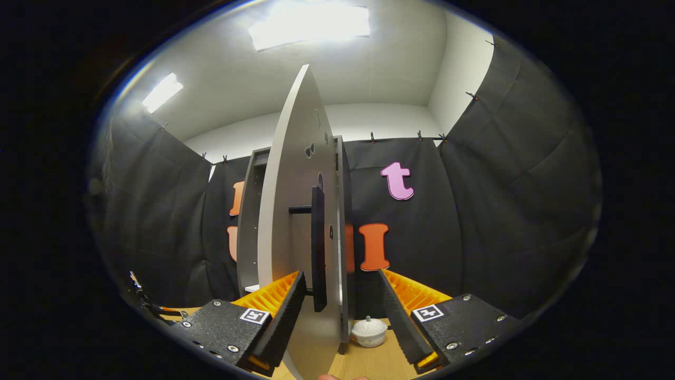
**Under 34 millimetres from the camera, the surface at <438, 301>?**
No.

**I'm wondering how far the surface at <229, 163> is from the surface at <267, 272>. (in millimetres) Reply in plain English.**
Measured in 3D, the distance from the surface at <267, 272> to the surface at <229, 163> is 860 millimetres.

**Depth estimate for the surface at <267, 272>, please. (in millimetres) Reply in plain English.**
Seen from the camera, the surface at <267, 272> lies at a depth of 103 millimetres.

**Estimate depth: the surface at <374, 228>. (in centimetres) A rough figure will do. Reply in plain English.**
The camera is separated from the surface at <374, 228> by 58 centimetres.

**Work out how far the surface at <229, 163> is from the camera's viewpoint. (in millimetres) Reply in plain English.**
The surface at <229, 163> is at a depth of 743 millimetres.

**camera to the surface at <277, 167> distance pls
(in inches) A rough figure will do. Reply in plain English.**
The distance between the lens and the surface at <277, 167> is 5 inches.

